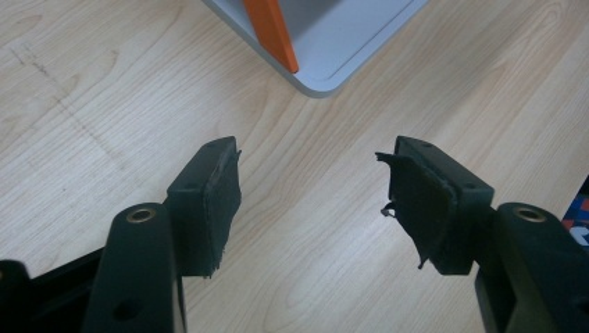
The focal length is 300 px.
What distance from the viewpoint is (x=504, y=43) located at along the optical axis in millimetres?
298

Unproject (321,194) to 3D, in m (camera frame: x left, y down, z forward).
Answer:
(-0.022, 0.022, 0.227)

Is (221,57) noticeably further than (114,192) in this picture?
Yes

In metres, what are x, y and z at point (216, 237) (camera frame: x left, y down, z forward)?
(0.022, 0.020, 0.084)

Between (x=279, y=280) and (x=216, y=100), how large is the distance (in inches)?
5.59

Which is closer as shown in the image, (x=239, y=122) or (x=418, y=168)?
(x=418, y=168)

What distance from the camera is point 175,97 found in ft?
0.749

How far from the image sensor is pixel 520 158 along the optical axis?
26.5 cm

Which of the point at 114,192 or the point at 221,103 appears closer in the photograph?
the point at 114,192

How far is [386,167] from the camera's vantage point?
0.242 meters

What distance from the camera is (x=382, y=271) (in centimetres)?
22.0

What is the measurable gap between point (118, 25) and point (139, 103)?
7.0 cm

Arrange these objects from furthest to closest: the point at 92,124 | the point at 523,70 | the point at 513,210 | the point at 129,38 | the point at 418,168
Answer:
the point at 523,70 > the point at 129,38 > the point at 92,124 > the point at 418,168 > the point at 513,210

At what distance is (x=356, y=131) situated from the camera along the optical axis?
0.246 metres

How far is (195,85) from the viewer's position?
0.233 meters

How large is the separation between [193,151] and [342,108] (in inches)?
4.83

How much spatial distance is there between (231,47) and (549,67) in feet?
1.024

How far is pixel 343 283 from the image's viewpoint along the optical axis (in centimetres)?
21.3

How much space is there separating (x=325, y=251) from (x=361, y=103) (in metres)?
0.125

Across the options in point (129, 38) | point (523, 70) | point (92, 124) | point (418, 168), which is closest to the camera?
point (418, 168)

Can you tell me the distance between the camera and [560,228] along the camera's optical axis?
0.217ft

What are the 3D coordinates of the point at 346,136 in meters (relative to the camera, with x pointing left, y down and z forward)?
(-0.043, -0.024, 0.243)

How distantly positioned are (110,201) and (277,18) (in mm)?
168
